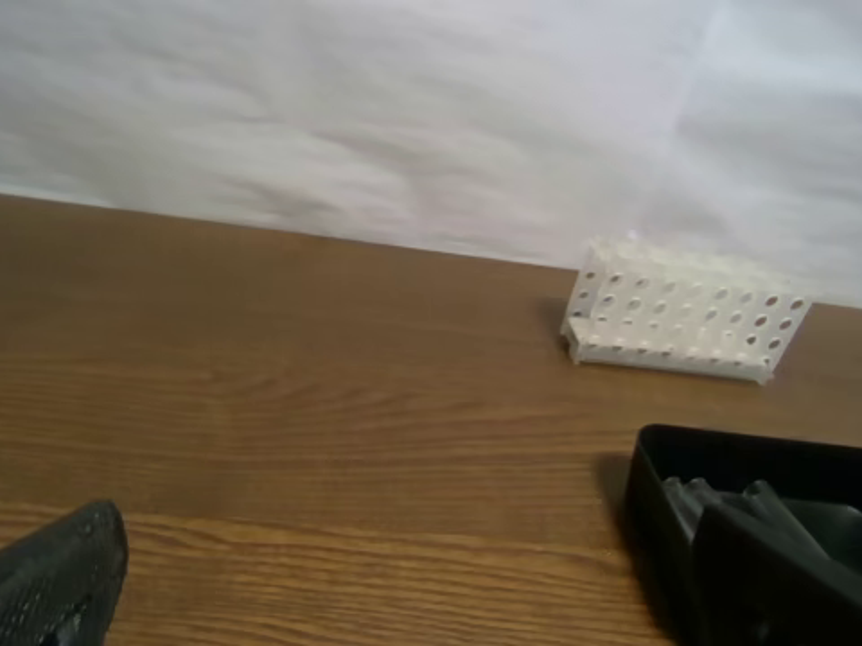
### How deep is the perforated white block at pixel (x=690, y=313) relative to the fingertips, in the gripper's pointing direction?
36.2 centimeters

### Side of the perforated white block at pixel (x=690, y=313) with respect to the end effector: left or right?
right

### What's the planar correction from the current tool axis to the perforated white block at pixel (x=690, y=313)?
right: 22.1 centimeters, down: 12.6 centimeters

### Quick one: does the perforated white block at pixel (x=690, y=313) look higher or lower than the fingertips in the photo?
higher

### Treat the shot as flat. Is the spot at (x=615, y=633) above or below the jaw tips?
below

